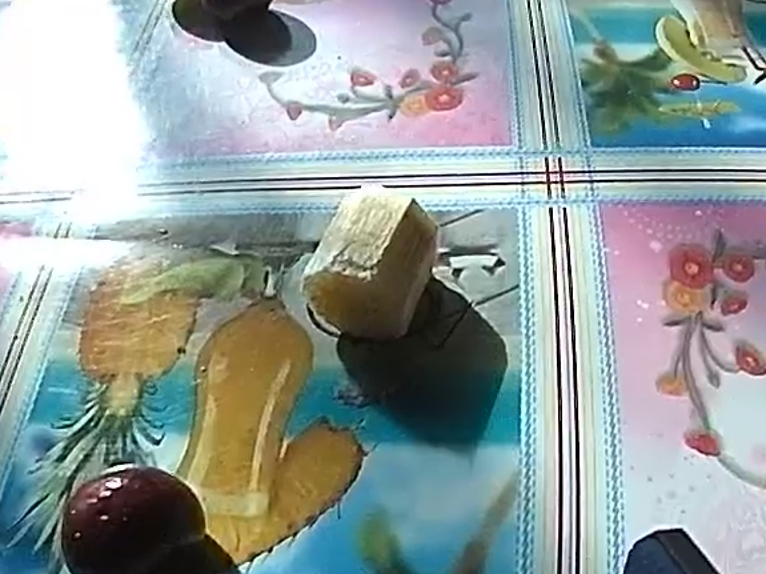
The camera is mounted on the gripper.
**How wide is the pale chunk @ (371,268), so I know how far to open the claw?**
2.6cm

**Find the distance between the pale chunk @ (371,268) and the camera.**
17.6cm

